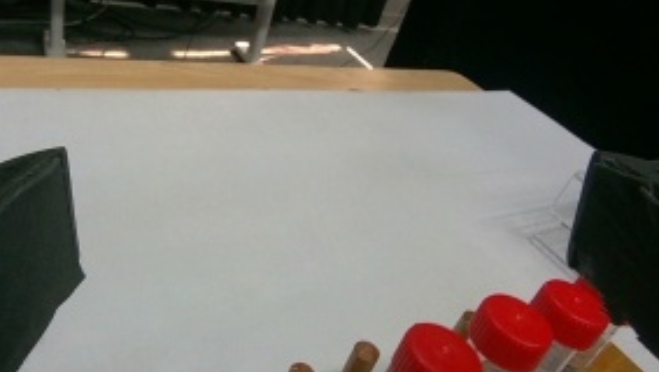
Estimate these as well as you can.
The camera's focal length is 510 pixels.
Between the surface at column 553, row 254 and the caps at column 508, row 331, the one closer to the camera is the caps at column 508, row 331.
The camera's distance to the surface at column 150, row 319 comes out to 10.2 inches.
Relative to the camera, the surface at column 527, row 363 sits at a depth of 5.9 inches.
The distance from the camera to the surface at column 47, row 31 is 63.0 inches.
The distance between the lens and the surface at column 434, row 305 is 13.5 inches.
